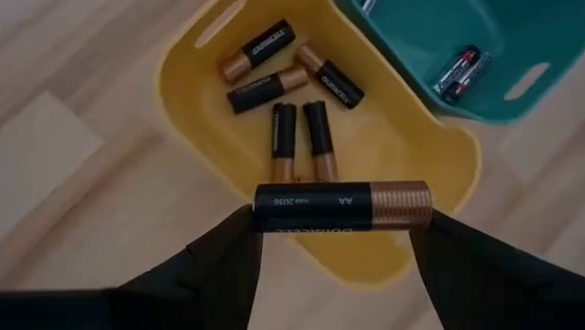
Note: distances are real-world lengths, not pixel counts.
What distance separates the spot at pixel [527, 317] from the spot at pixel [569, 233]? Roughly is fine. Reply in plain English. Estimated: 27 centimetres.
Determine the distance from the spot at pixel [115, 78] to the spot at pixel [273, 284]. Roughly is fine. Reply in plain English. It's about 16 centimetres.
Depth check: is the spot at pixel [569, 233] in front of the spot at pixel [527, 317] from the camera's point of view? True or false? False
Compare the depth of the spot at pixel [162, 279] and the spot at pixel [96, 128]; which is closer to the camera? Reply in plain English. The spot at pixel [162, 279] is closer.
